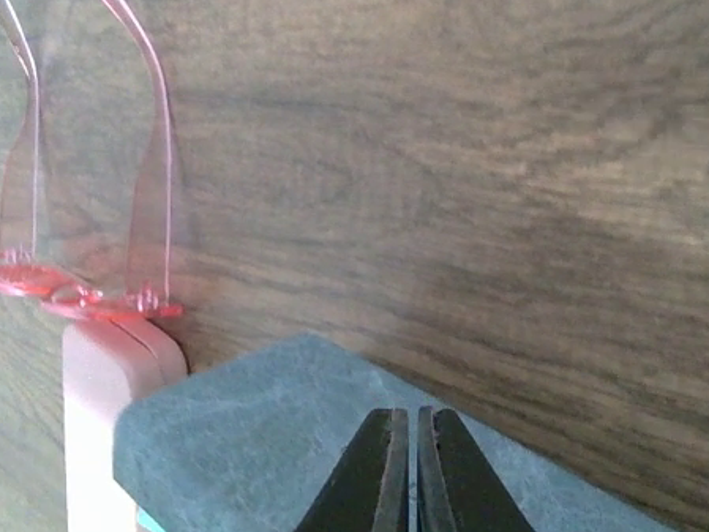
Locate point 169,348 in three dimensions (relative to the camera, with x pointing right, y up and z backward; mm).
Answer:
(-83, -37, -290)

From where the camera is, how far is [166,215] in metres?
0.283

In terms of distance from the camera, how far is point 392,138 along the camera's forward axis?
0.608ft

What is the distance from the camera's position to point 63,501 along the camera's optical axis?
0.443 m

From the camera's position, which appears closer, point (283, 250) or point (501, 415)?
point (501, 415)

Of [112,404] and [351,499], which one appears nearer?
[351,499]

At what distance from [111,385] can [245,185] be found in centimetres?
11.5

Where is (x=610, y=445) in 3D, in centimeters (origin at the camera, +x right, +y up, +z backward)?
(6.6, -4.6, -15.6)

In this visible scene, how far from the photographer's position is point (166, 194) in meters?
0.280

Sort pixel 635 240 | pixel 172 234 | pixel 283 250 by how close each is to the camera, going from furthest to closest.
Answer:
pixel 172 234 → pixel 283 250 → pixel 635 240

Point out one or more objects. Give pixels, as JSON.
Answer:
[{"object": "pink case", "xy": [108, 422]}]

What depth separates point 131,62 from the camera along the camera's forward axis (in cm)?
28.0

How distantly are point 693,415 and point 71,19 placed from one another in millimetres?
324

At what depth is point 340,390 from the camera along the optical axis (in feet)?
0.550

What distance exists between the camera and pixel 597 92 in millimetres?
140

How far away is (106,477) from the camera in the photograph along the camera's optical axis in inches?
12.00

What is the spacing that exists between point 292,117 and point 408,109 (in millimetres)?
51
